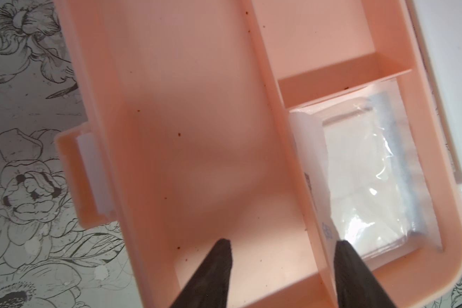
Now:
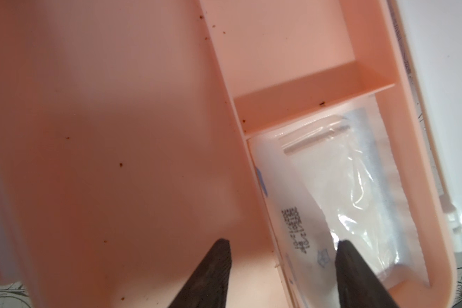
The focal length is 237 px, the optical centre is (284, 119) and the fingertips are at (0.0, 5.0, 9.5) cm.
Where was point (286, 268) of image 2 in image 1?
[314, 231]
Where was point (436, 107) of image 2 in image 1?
[449, 91]
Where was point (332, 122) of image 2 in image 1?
[358, 103]
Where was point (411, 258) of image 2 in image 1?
[426, 226]
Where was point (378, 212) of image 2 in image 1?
[397, 185]
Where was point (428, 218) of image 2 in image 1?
[442, 191]
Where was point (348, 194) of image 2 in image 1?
[371, 166]
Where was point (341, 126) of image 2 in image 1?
[366, 107]
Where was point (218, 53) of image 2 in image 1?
[265, 43]
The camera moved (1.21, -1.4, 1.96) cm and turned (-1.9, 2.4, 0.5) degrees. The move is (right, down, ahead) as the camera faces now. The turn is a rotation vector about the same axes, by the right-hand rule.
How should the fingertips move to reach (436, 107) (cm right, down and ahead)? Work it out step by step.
Same point in image 1: (449, 91)
Lens distortion: small
Without the rotation = (449, 91) rotated by (1.9, -2.4, -0.5) degrees = (435, 83)
Shift in y = 83 - 107 = -24 px
Pixels from centre = 83 - 119 = -36 px
Depth = (focal length × move down - pixels from centre × move ahead) / shift = (237 × (-1.4) - (-36) × 1.96) / (-24) = (-331.8 - (-70.56)) / (-24) = -261.24 / (-24) = 10.9 cm
Right of the camera = (x - centre x) × depth / focal length = (436 - 284) × 10.9 / 237 = 7.0 cm
Down from the camera = (y - centre y) × depth / focal length = (107 - 119) × 10.9 / 237 = -0.6 cm
From the fingertips = (right, down, depth) - fingertips = (7.0, -0.6, 10.9) - (0.0, 5.0, 9.5) = (7.0, -5.6, 1.4) cm
Would the fingertips close on that exact spot? no
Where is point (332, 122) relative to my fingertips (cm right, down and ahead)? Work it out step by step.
Same point in image 1: (358, 103)
Lens distortion: small
Without the rotation = (358, 103) rotated by (1.9, -2.4, -0.5) degrees = (347, 95)
Shift in y = 95 - 122 = -27 px
Pixels from centre = 95 - 119 = -24 px
Depth = (focal length × move down - pixels from centre × move ahead) / shift = (237 × (-1.4) - (-24) × 1.96) / (-27) = (-331.8 - (-47.04)) / (-27) = -284.76 / (-27) = 10.5 cm
Right of the camera = (x - centre x) × depth / focal length = (332 - 284) × 10.5 / 237 = 2.1 cm
Down from the camera = (y - centre y) × depth / focal length = (122 - 119) × 10.5 / 237 = 0.1 cm
From the fingertips = (right, down, depth) - fingertips = (2.1, 0.1, 10.5) - (0.0, 5.0, 9.5) = (2.1, -4.9, 1.0) cm
Would the fingertips close on that exact spot? no
